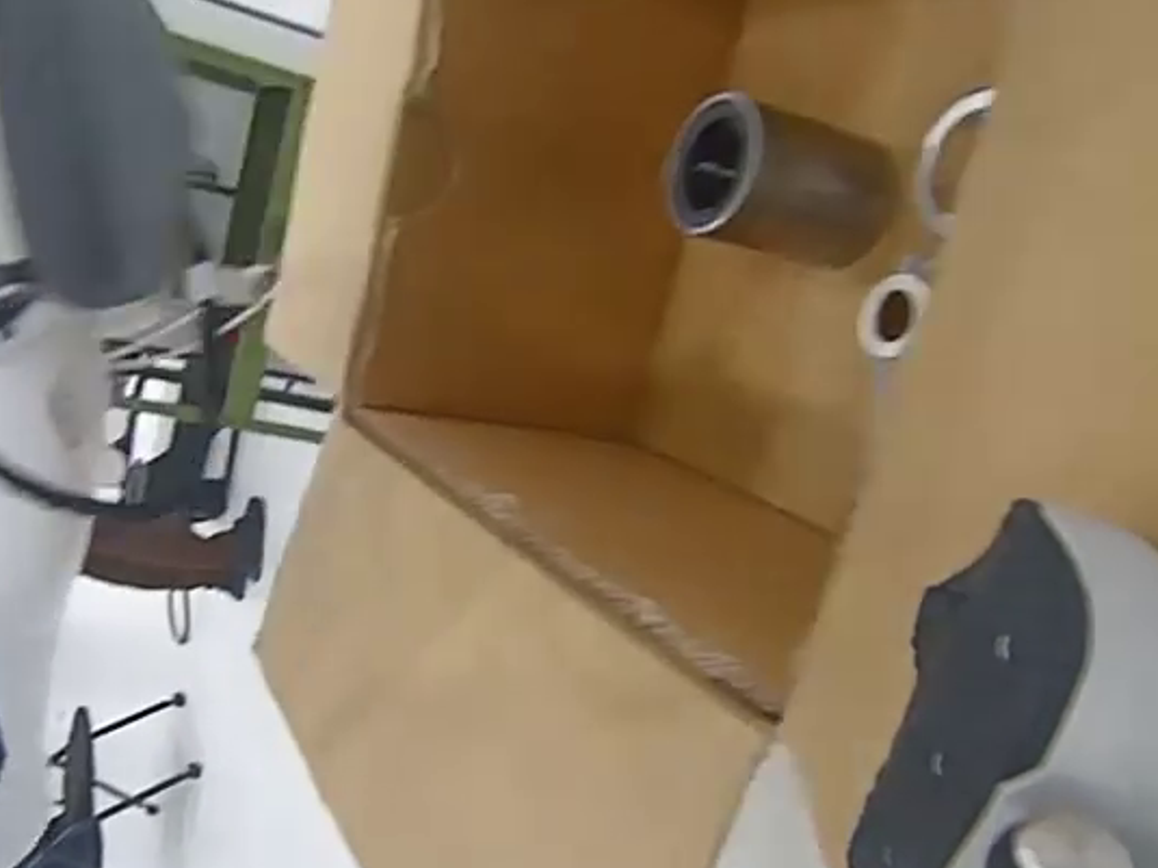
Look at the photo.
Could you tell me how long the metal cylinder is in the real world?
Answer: Probably 4 in.
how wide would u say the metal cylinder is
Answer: I'd estimate 2 in.
